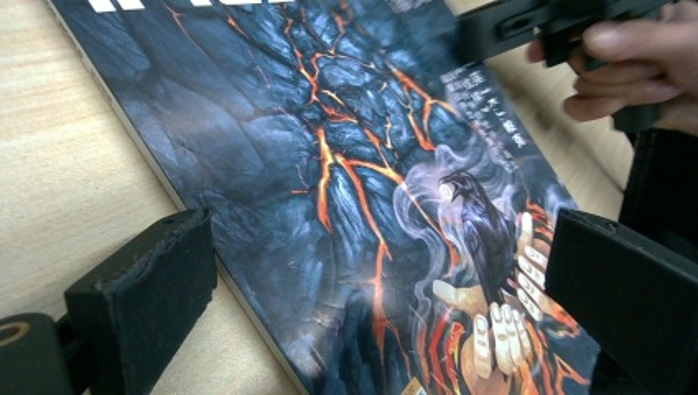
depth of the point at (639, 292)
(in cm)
The depth is 6.8 centimetres.
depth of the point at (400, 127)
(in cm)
The depth is 16.0 centimetres.
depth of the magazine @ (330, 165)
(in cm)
The depth is 12.9 centimetres.
